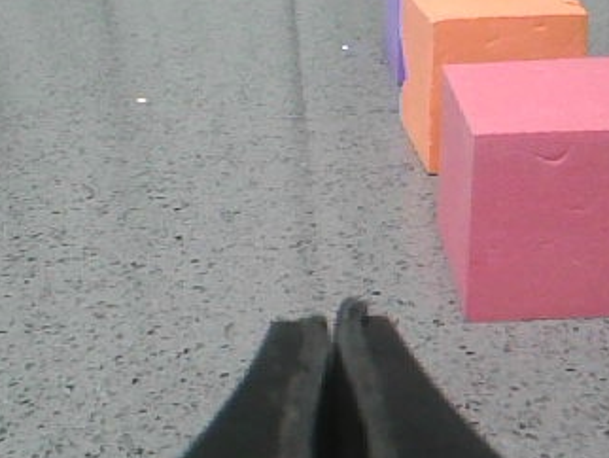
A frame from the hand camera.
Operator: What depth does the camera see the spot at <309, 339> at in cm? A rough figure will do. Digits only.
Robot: 11
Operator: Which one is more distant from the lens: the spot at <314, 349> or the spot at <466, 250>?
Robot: spot at <466, 250>
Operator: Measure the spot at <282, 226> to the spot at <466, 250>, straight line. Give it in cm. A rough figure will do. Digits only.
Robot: 9
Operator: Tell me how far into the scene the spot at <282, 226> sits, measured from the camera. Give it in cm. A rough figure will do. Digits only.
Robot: 33
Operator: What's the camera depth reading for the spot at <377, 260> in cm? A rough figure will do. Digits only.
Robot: 31
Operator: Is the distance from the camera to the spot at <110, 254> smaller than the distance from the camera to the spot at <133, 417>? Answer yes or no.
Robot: No
